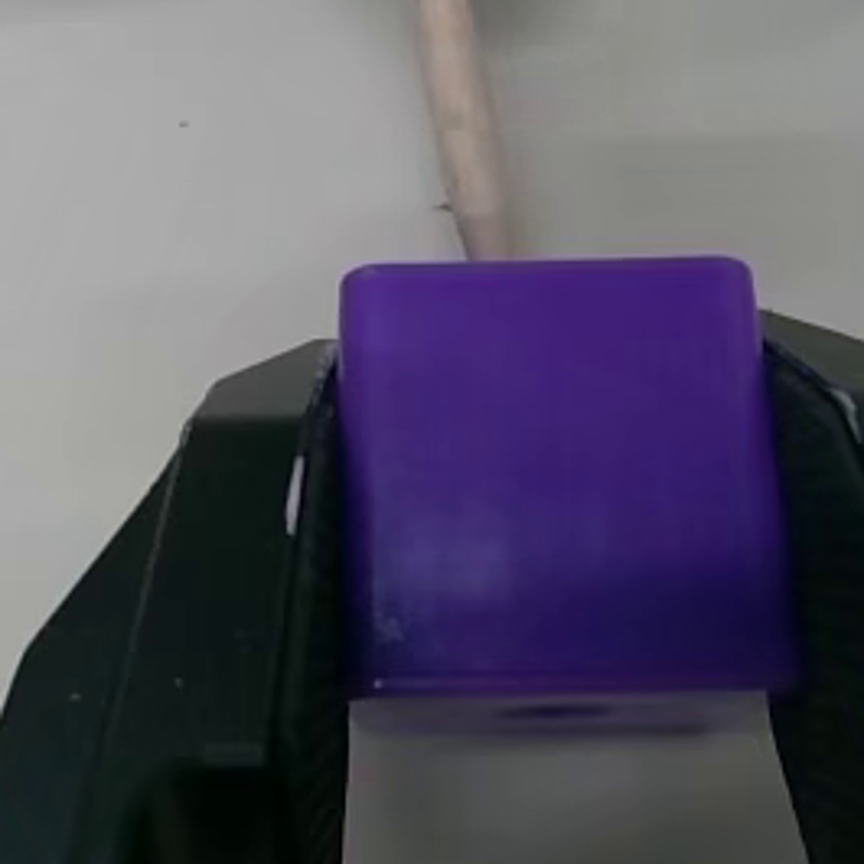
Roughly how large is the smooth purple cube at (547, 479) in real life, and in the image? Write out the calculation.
True size ≈ 2.7 cm
Edge pixels: (345, 485), (779, 473)
Size in the image = sqrt((779 - 345)^2 + (485 - 473)^2) = 434 px
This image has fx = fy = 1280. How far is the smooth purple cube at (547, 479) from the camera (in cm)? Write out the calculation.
Distance from the camera = focal length * true size / size in the image = 1280 * 2.7 / 434 = 8.0 cm
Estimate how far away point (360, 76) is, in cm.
12.8
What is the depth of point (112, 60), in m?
0.130
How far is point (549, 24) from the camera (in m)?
0.129
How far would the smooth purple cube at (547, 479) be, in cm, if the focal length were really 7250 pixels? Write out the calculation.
Distance from the camera = focal length * true size / size in the image = 7250 * 2.7 / 434 = 45.1 cm
